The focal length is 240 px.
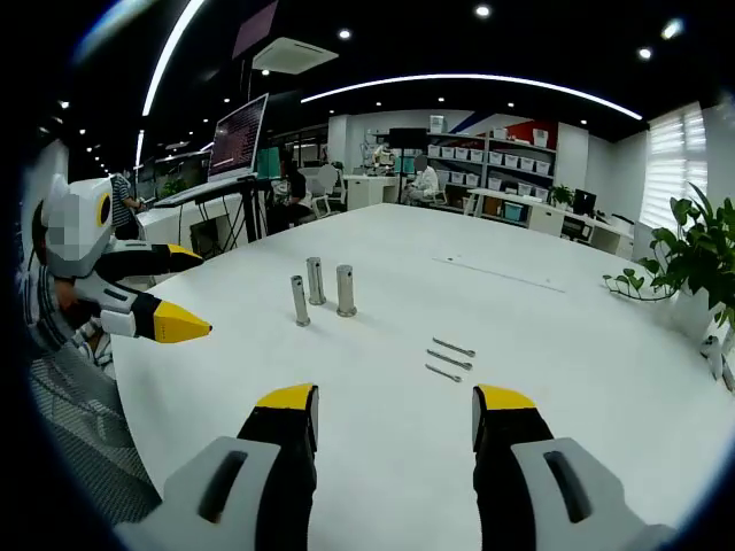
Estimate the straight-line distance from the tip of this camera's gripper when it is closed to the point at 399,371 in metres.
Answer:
0.105

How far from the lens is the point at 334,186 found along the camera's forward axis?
3.518m

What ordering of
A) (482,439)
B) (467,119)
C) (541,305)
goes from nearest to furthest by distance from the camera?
(482,439) < (541,305) < (467,119)

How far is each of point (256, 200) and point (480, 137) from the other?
437.3 centimetres

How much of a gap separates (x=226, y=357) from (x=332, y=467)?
168 millimetres

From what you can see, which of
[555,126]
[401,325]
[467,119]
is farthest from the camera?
[467,119]

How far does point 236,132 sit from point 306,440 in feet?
2.687

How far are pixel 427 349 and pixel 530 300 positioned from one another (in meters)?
0.227

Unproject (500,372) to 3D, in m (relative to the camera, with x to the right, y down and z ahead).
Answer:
(0.123, 0.096, 0.221)

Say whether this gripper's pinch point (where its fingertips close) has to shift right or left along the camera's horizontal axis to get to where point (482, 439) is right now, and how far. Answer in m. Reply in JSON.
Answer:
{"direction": "right", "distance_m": 0.033}

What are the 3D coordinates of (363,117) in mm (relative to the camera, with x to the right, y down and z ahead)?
(-502, -4256, 5299)

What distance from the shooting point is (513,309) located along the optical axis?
13.07 inches

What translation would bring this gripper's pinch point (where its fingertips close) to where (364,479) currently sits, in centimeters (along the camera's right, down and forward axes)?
(-1.7, 7.5, 0.1)

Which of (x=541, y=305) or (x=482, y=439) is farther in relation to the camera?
(x=541, y=305)

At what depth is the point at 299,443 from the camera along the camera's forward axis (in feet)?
0.203

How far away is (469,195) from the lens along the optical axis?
14.870 feet

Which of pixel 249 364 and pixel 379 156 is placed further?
pixel 379 156

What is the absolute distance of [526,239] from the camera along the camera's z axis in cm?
73.0

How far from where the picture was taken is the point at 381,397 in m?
0.197

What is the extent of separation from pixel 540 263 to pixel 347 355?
1.754ft

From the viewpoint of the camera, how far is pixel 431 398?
0.196 metres

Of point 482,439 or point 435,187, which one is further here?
point 435,187

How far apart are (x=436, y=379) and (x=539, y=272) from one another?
408 mm

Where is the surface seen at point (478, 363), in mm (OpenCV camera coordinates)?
(102, 88, 235)

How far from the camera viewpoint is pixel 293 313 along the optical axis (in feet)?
1.000

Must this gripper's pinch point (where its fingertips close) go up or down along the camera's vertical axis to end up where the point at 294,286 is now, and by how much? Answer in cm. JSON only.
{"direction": "up", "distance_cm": 5.6}

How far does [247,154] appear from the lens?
1.716 ft
